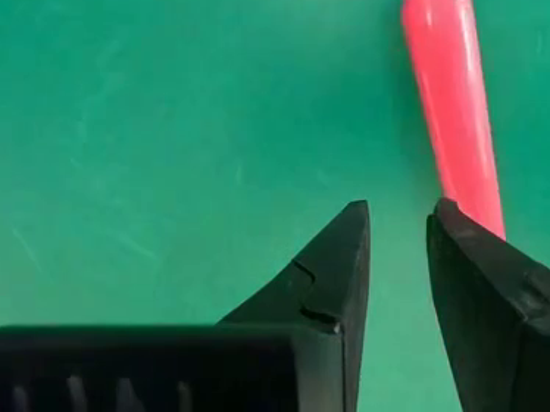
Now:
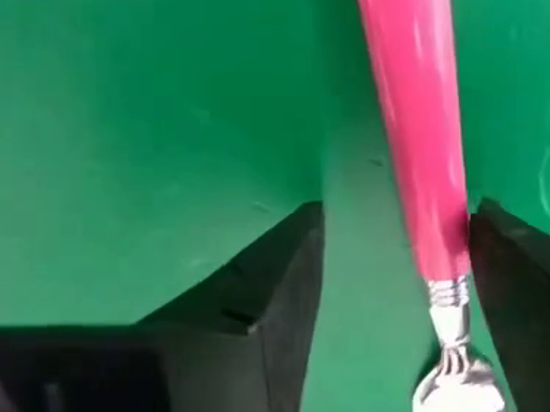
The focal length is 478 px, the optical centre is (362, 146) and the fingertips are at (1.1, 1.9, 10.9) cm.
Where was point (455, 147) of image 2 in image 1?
[489, 189]
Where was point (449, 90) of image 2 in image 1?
[484, 145]
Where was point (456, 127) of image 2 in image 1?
[491, 174]
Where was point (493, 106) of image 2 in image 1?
[535, 173]
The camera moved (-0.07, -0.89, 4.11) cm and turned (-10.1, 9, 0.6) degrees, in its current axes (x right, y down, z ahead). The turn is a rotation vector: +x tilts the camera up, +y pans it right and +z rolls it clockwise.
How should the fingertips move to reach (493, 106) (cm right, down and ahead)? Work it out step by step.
Match in image 1: (535, 173)
Lens distortion: small
Without the rotation = (535, 173) rotated by (10.1, -9, -0.6) degrees = (454, 88)
Shift in x = 454 − 493 = -39 px
Pixels from centre = 454 − 362 = 92 px
Depth = (focal length × move right − pixels from centre × move ahead) ÷ shift = (478 × (-0.07) − 92 × 4.11) ÷ (-39) = (-33.46 − 378.12) ÷ (-39) = -411.58 ÷ (-39) = 10.6 cm
Right of the camera = (x − centre x) × depth ÷ focal length = (493 − 362) × 10.6 ÷ 478 = 2.9 cm
Down from the camera = (y − centre y) × depth ÷ focal length = (106 − 146) × 10.6 ÷ 478 = -0.9 cm
From the fingertips = (right, down, depth) − fingertips = (2.9, -0.9, 10.6) − (1.1, 1.9, 10.9) = (1.8, -2.8, -0.3) cm
Between the fingers? no
